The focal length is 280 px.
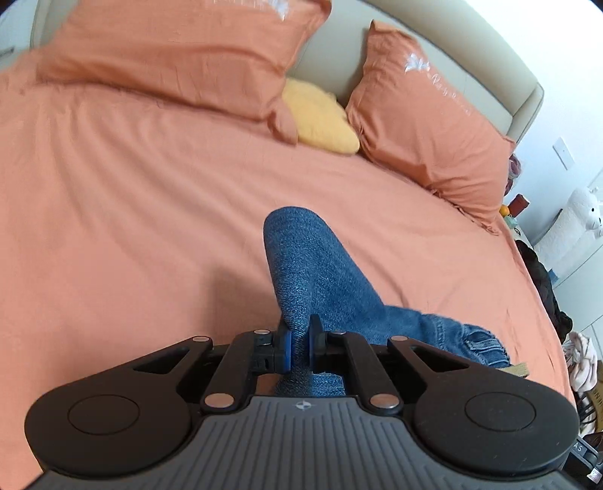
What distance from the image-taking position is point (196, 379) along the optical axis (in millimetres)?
74

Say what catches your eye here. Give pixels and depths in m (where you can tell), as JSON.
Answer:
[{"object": "orange bed sheet", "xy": [132, 226], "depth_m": 0.286}, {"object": "beige headboard", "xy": [490, 75], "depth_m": 0.745}, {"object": "blue denim pants", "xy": [320, 279]}, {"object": "yellow cushion", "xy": [320, 121], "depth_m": 0.592}, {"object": "plush toy", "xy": [580, 215]}]

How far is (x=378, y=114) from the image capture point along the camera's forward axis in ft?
2.021

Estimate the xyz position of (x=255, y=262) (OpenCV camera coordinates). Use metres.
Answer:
(-0.051, 0.015, 0.330)

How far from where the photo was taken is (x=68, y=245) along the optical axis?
0.766 feet

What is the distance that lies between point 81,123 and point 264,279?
0.446 meters

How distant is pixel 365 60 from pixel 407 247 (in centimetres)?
61.4

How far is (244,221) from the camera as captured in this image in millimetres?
365

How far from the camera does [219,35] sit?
456 millimetres

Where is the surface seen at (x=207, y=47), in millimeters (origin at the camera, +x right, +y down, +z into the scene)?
(-196, -438, 455)

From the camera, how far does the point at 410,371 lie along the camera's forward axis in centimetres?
7.4

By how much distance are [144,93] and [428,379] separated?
68.5 centimetres

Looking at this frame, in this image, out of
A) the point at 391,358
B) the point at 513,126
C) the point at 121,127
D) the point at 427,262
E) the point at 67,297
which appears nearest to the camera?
the point at 391,358

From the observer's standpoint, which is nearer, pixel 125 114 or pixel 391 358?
pixel 391 358

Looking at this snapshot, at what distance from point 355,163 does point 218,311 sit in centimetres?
48.8

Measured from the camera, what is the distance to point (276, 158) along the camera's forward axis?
0.496 metres

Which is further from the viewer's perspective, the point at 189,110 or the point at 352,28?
the point at 352,28

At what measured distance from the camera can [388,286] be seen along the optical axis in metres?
0.403
